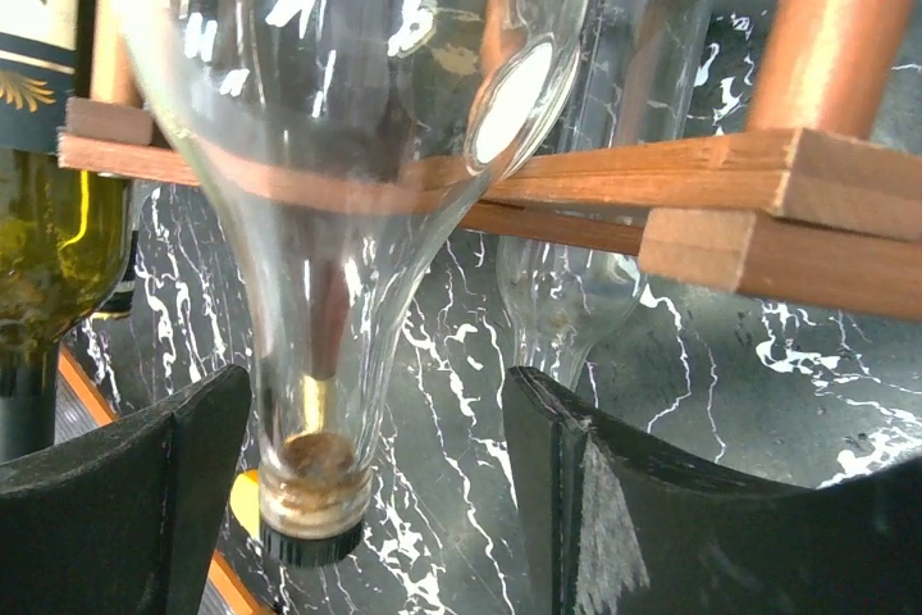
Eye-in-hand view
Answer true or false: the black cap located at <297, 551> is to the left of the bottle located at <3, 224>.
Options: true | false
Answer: false
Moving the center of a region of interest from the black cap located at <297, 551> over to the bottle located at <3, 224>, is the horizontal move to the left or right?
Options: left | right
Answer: left
